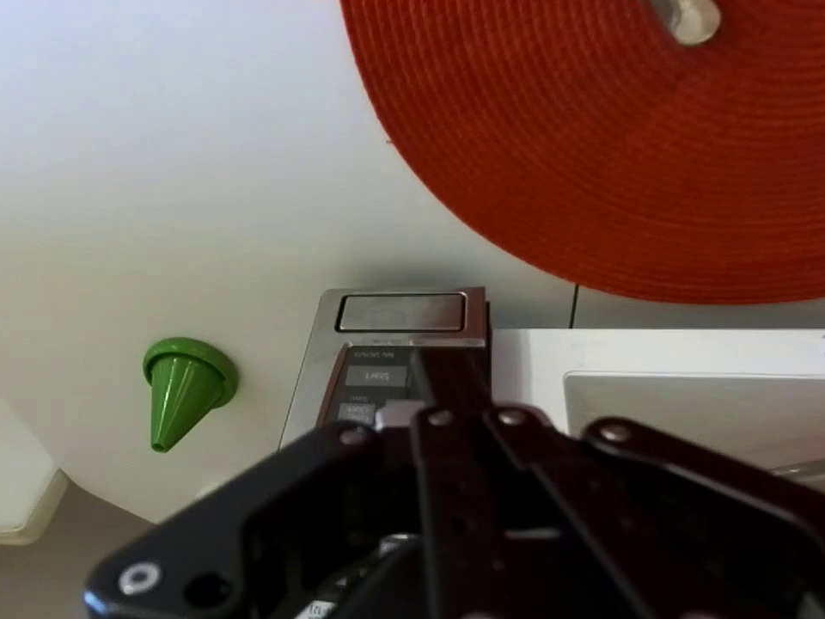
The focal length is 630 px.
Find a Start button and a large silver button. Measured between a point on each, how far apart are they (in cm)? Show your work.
Start button: pixel (376, 375), depth ≈ 29.5 cm
Large silver button: pixel (401, 312), depth ≈ 32.2 cm
Difference across the image ≈ 3.3 cm
Depth difference = 32.2 - 29.5 = 2.7 cm
Straight-line distance = √(difference across the image² + depth difference²) = √(3.3² + 2.7²) = 4.3 cm
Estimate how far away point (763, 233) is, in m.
0.303
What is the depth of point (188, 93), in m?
0.307
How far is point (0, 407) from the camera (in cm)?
63.6
